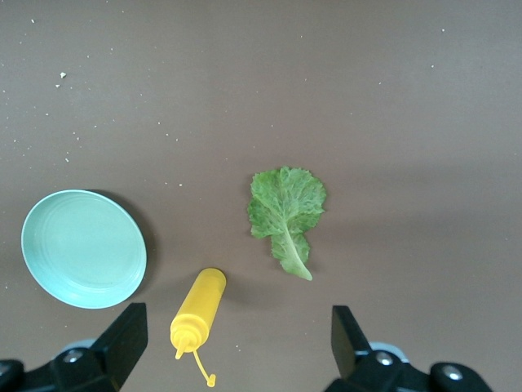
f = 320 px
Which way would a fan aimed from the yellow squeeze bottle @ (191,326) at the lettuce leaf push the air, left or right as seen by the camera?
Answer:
right
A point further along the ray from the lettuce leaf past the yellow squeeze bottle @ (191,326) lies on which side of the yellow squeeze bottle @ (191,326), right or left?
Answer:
left
